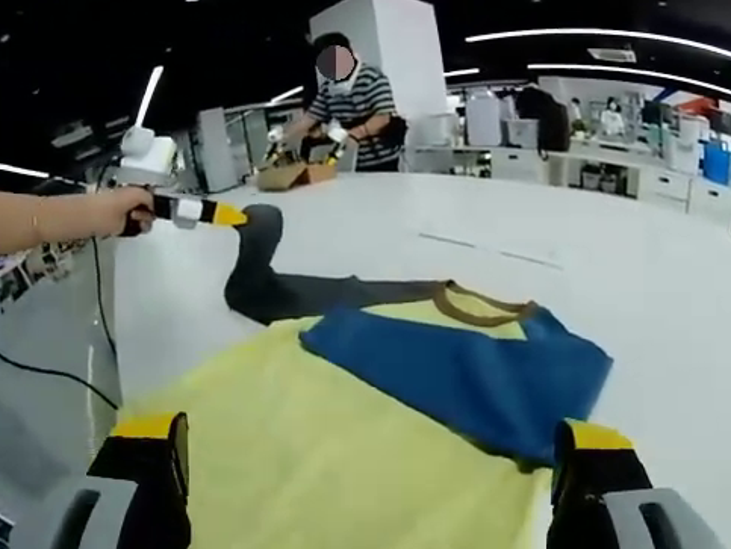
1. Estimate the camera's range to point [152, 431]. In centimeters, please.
It's 7.6 centimeters away.
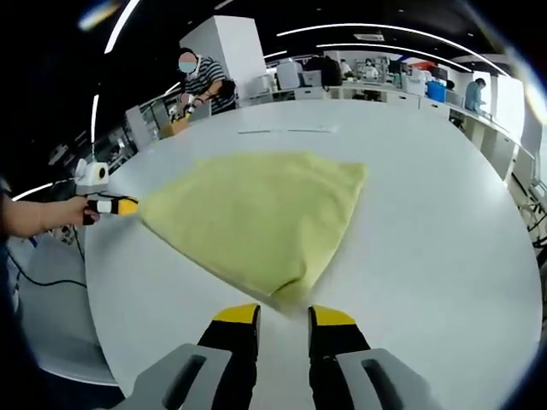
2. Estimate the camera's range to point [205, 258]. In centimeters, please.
It's 16.1 centimeters away.
